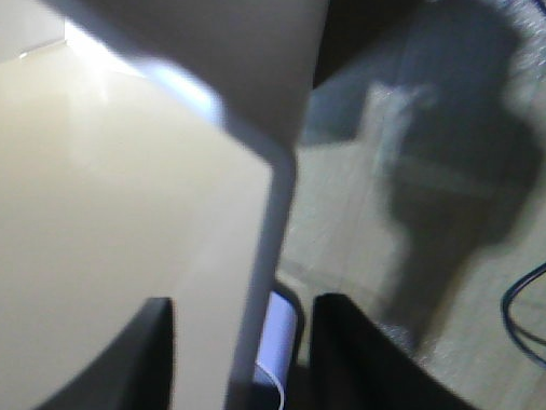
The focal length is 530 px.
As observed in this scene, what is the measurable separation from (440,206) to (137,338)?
0.616 meters

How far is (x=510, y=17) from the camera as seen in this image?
572mm

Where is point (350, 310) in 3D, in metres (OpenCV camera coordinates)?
(0.016, 0.021, 0.110)

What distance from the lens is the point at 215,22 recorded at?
222 mm

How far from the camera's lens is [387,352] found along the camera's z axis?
94 mm

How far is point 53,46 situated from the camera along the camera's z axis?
0.538 metres

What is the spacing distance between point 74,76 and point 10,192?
0.675 ft

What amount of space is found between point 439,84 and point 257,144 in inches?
21.76

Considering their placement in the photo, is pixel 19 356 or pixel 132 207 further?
pixel 132 207

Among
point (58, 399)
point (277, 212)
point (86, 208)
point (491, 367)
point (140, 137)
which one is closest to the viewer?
point (58, 399)

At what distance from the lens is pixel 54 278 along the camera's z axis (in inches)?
10.49

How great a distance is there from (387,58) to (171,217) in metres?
0.388

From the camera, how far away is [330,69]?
626 mm

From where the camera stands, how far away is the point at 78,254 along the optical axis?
282 mm

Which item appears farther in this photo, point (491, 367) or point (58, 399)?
point (491, 367)

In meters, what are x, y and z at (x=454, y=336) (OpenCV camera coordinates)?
(0.249, 0.180, 0.752)

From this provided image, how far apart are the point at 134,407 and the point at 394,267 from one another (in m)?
0.667

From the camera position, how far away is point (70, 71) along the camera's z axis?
48.8 centimetres

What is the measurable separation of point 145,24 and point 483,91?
54.4 centimetres

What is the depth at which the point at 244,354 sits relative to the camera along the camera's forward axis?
4.73 inches

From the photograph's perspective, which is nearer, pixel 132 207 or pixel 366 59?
pixel 132 207

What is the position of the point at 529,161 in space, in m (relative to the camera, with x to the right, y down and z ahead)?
(0.288, -0.049, 0.621)

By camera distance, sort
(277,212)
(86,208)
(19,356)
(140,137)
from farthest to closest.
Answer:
(140,137) → (86,208) → (19,356) → (277,212)
